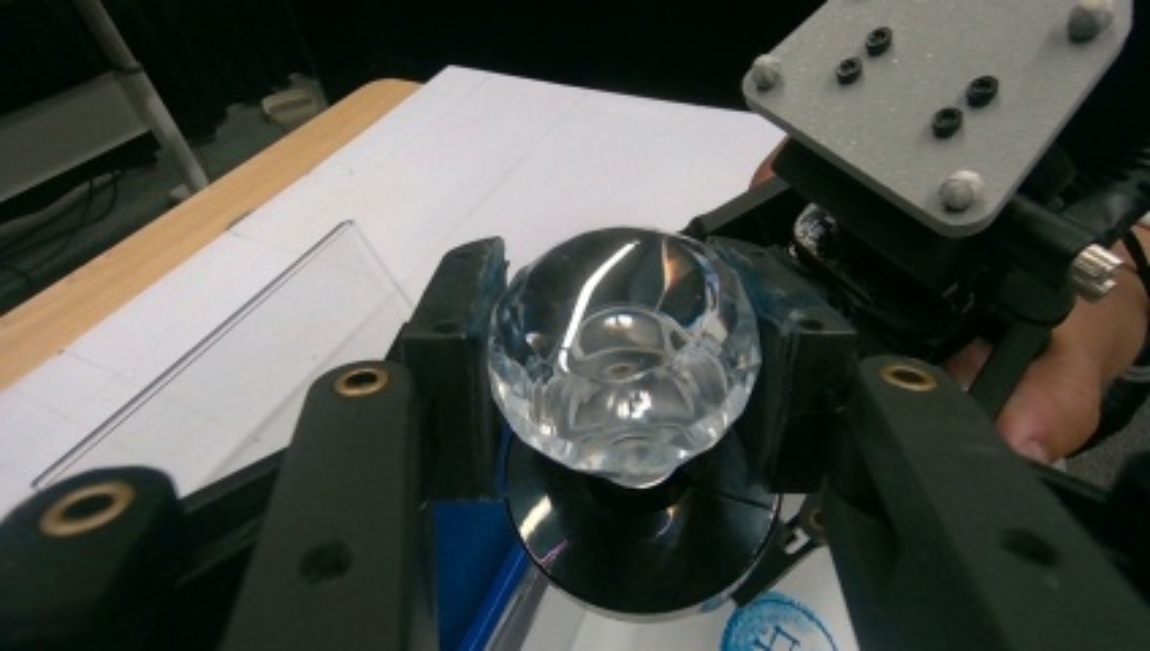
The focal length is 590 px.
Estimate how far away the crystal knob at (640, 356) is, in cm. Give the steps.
Actual size ≈ 4.0 cm
Edge pixels: (498, 309), (747, 392)
Size in pixels = √((747 - 498)² + (392 - 309)²) = 262 px
Depth = focal length × actual size / size in pixels = 590 × 4.0 / 262 = 9.0 cm
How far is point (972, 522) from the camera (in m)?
0.054
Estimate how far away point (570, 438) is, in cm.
8.4
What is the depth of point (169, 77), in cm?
161.6
